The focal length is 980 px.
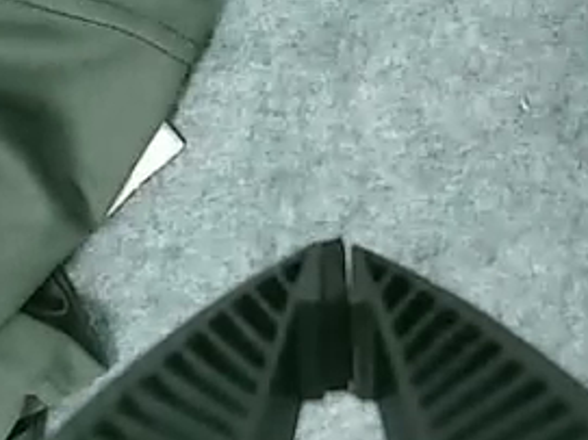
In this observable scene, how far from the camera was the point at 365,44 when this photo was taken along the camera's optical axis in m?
0.267

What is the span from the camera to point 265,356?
11.1cm

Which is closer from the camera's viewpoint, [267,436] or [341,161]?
[267,436]

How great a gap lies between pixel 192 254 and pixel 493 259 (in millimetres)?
84

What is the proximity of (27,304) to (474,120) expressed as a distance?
0.428 ft

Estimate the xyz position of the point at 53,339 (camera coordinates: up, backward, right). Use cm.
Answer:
(-3.1, -27.2, -6.2)

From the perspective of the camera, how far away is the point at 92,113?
273mm

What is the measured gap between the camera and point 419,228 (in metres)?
0.265

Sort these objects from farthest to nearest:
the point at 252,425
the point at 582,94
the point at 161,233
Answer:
the point at 161,233, the point at 582,94, the point at 252,425

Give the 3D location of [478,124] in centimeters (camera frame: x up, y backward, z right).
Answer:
(2.5, -26.1, 5.0)

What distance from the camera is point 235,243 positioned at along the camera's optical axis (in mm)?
278

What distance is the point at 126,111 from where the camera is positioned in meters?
0.272

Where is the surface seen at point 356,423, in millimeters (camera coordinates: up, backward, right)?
(-54, -269, 17)

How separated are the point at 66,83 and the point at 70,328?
0.218 ft

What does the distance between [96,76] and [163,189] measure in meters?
0.037

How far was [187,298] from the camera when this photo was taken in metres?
0.281

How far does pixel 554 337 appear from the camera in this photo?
0.842ft

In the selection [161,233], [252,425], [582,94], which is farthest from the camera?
[161,233]

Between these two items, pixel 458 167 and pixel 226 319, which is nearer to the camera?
pixel 226 319

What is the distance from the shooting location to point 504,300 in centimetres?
26.0

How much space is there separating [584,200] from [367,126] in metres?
0.062

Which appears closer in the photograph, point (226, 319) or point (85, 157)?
point (226, 319)

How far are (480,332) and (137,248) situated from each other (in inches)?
7.32
